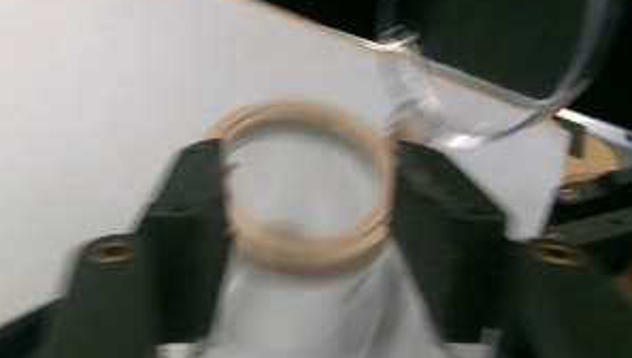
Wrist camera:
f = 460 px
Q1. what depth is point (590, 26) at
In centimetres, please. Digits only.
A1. 12.7

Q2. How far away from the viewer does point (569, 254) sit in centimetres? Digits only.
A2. 7.6

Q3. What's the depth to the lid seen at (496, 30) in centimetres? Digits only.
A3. 15.5

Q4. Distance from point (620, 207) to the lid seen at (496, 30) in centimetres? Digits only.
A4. 9.7

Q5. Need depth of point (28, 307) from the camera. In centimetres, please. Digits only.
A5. 20.9

